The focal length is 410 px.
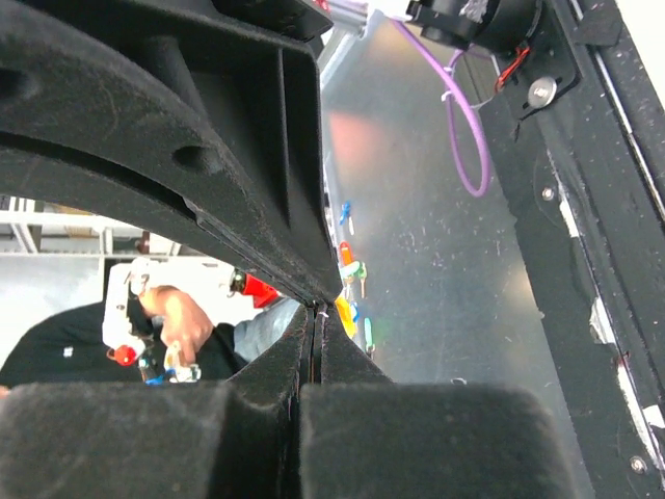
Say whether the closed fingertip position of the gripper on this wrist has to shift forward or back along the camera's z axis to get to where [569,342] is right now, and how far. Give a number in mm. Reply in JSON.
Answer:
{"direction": "forward", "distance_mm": 228}

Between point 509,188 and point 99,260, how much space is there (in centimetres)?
234.2

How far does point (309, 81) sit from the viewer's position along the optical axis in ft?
0.405

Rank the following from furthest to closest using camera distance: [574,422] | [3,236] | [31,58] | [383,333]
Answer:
[3,236] → [383,333] → [574,422] → [31,58]

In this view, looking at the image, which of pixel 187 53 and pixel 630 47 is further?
pixel 630 47

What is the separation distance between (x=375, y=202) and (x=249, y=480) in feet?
2.083

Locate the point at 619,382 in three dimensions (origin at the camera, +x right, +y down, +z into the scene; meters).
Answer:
(0.239, 0.109, 0.338)

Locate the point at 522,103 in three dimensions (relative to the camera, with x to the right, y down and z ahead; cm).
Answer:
(19.6, -15.5, 42.4)

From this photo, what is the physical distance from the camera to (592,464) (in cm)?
35.4

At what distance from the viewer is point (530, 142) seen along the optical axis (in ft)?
1.367

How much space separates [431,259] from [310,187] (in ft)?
1.435

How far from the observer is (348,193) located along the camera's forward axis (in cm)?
75.2

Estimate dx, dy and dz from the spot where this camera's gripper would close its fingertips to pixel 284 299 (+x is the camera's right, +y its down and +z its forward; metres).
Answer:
(-0.119, 0.098, 0.855)

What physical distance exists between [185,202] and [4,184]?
32 mm

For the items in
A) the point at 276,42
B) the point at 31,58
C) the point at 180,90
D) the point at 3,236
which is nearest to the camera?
the point at 31,58

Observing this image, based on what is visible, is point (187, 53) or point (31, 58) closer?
point (31, 58)

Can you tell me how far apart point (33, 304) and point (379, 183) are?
2125 mm

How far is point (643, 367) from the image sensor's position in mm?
324

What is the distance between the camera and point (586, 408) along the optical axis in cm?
36.2

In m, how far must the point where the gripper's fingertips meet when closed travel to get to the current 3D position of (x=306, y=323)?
0.033

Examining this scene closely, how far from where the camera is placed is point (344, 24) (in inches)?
28.07

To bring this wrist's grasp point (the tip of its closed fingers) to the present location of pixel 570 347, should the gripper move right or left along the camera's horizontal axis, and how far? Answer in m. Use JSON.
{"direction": "right", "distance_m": 0.225}

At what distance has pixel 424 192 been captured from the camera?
0.564 m

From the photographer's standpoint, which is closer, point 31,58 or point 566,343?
point 31,58

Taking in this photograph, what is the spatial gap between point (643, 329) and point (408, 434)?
0.385m

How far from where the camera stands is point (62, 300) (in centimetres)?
209.6

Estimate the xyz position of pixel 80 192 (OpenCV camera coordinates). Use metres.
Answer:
(-0.051, -0.012, 0.081)
